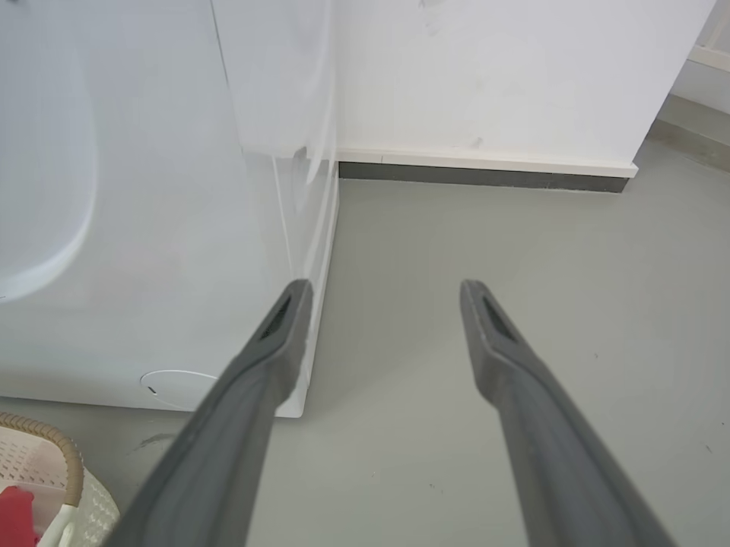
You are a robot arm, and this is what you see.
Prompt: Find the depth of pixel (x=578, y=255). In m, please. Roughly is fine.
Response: About 0.72 m.

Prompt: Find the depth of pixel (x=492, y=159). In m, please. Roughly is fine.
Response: About 0.82 m.

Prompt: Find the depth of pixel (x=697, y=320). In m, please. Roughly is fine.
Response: About 0.62 m.

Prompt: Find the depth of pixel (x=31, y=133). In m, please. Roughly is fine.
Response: About 0.22 m.

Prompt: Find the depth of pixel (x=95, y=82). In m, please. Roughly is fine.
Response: About 0.18 m.

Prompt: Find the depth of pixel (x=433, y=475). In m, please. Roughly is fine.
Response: About 0.45 m.

